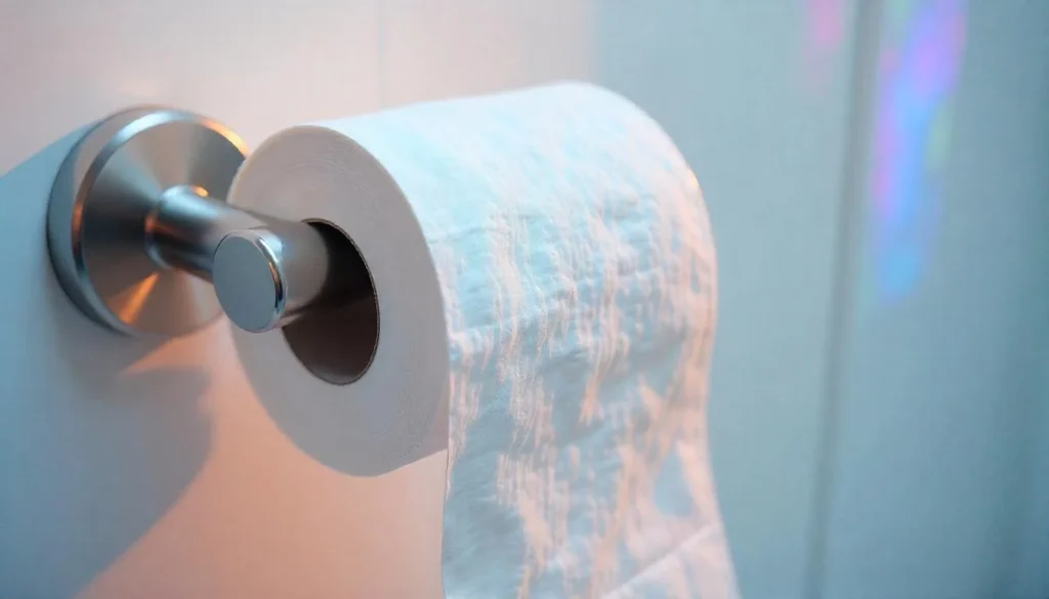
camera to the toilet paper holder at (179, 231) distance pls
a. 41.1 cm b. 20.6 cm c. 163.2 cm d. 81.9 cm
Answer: a. 41.1 cm
